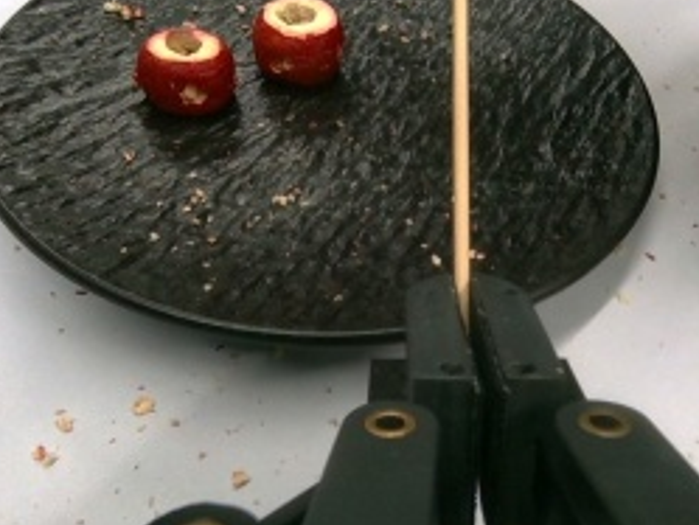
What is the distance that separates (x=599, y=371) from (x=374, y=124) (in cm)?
10.6

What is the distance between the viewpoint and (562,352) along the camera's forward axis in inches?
6.24

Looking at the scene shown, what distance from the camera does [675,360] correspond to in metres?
0.16

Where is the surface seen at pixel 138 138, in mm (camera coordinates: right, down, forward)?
(-62, -37, 188)

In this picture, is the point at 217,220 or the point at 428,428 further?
the point at 217,220

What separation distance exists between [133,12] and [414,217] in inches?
5.17

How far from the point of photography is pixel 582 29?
0.22 m

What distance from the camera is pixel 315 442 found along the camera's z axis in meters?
0.14

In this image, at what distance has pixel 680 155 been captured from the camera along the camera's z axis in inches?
8.44

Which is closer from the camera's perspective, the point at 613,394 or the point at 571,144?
the point at 613,394

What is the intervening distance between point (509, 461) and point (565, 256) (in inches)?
3.58

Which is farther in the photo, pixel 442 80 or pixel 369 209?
pixel 442 80

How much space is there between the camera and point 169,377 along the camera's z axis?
0.495 feet

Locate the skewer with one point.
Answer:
(461, 124)

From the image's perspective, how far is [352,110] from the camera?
0.21m

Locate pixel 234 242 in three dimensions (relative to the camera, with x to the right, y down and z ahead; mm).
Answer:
(-30, -5, 162)

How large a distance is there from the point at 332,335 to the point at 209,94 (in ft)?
0.33

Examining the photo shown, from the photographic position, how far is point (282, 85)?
0.21m
